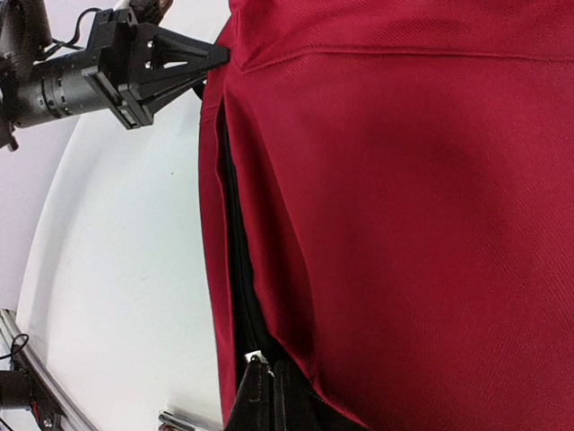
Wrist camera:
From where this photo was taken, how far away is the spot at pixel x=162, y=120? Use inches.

around 14.3 inches

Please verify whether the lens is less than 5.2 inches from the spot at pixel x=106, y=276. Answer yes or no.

no

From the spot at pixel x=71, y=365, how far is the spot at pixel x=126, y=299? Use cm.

around 15.9 centimeters

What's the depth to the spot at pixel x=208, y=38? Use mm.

around 387 millimeters

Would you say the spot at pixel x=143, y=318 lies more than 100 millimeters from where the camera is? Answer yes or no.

yes

